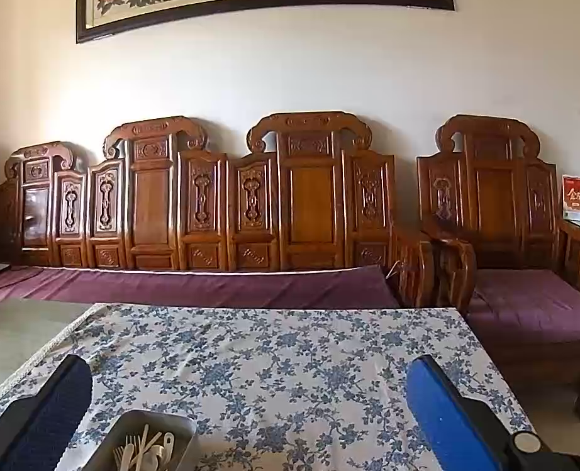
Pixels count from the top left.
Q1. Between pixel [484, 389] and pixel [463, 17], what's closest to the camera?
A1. pixel [484, 389]

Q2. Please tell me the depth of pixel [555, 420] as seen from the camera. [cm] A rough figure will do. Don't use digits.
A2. ninety centimetres

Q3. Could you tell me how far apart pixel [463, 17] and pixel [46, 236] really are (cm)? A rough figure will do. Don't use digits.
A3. two hundred thirty-one centimetres

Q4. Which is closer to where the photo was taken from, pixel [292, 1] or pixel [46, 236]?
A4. pixel [292, 1]

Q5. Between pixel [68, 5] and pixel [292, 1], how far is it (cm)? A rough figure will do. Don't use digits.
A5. one hundred nineteen centimetres

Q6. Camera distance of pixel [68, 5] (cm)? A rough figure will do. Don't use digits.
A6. one hundred fifty-five centimetres

